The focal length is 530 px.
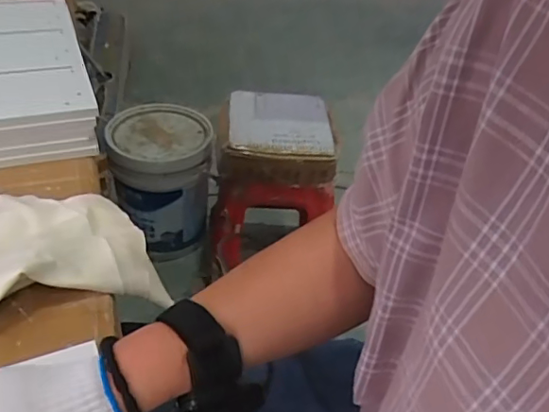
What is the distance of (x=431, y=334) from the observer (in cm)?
25.6

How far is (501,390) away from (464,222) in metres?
0.072

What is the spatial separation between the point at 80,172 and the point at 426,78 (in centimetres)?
47.5

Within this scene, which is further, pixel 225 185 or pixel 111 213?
pixel 225 185

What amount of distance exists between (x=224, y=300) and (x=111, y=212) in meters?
0.258

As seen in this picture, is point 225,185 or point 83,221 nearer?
point 83,221

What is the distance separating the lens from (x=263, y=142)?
4.251 ft

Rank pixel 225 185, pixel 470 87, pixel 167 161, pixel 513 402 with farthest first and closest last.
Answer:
pixel 167 161 → pixel 225 185 → pixel 470 87 → pixel 513 402

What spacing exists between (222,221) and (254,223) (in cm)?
50.3

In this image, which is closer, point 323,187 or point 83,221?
point 83,221

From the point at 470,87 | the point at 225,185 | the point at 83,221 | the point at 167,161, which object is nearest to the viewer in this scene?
the point at 470,87

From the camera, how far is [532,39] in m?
0.216

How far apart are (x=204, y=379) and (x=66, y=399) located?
0.281 feet

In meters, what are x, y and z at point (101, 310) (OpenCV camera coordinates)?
(-0.155, 0.094, 0.479)

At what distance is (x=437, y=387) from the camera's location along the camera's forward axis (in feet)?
0.824

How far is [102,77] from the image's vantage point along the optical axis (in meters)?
2.668

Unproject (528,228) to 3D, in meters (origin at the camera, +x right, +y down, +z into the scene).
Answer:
(0.103, 0.009, 0.218)

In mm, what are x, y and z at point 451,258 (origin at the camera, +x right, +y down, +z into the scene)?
(81, 24, 245)

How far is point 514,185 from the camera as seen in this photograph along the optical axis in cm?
22.3

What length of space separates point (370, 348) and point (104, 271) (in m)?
0.274

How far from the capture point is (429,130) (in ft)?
0.871

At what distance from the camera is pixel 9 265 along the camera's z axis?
0.453 metres

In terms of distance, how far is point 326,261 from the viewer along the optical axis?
387mm
